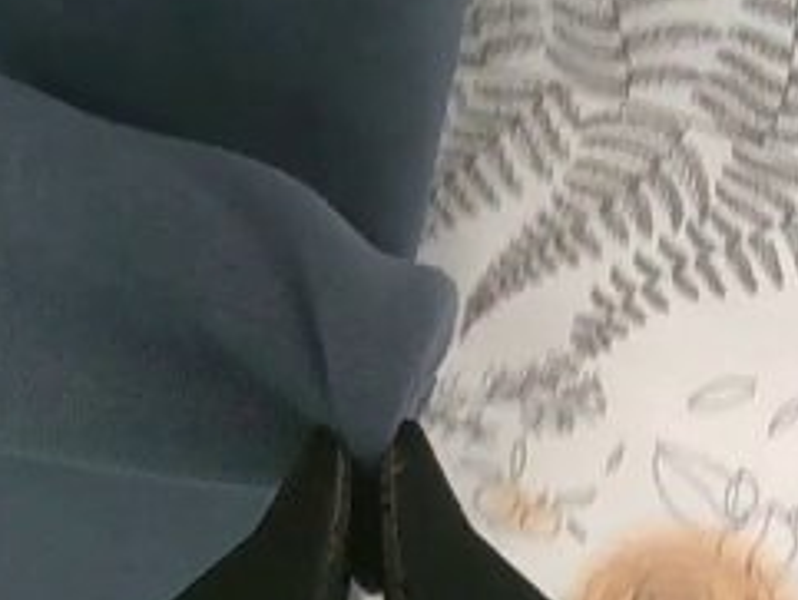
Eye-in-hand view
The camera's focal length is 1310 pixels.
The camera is 210 mm above the bed.
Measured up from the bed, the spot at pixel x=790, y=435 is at 0 mm.
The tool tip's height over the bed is 88 mm.
